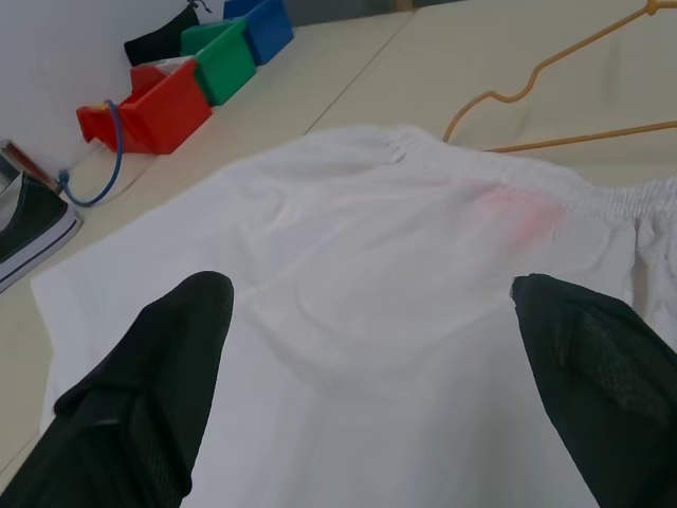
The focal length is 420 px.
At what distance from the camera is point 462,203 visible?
287 mm

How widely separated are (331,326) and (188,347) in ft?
0.61

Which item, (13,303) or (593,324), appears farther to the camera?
(13,303)

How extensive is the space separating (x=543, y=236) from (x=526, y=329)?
180mm

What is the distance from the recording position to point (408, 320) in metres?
0.24

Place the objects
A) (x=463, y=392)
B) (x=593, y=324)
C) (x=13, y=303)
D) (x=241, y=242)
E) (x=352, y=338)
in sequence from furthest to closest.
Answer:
(x=13, y=303)
(x=241, y=242)
(x=352, y=338)
(x=463, y=392)
(x=593, y=324)

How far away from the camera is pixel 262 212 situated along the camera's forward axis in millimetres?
355

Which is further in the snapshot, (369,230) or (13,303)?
(13,303)

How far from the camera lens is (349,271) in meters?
0.28

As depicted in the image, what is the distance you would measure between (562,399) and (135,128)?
57.6 cm

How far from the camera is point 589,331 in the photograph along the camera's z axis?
0.07 meters

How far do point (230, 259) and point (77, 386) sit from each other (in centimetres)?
27.3

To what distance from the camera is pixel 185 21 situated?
0.72 metres

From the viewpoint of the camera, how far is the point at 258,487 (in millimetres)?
210

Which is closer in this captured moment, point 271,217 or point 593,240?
point 593,240

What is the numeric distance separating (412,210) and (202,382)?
0.24 m

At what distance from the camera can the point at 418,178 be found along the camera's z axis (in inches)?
12.44

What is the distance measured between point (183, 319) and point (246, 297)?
0.22 meters

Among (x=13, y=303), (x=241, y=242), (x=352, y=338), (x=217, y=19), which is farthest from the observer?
(x=217, y=19)

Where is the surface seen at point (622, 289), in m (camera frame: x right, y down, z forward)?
(0.144, 0.017, 0.207)

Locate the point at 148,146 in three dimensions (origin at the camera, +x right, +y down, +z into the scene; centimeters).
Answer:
(-25.6, -14.9, 55.8)

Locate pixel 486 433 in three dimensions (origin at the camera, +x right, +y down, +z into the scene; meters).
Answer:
(0.068, 0.081, 0.190)

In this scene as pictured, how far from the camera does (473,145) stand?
1.136ft
